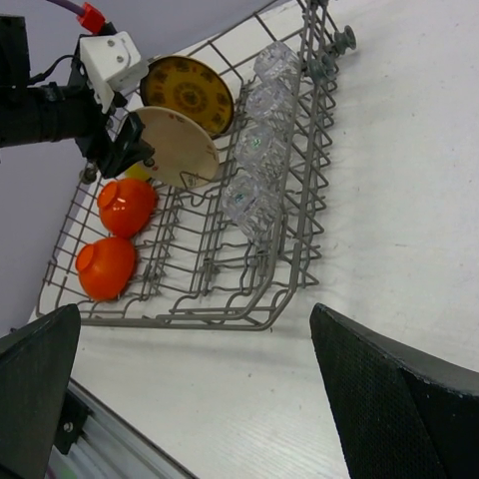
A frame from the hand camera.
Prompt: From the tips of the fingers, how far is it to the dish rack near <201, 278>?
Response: 35.7 centimeters

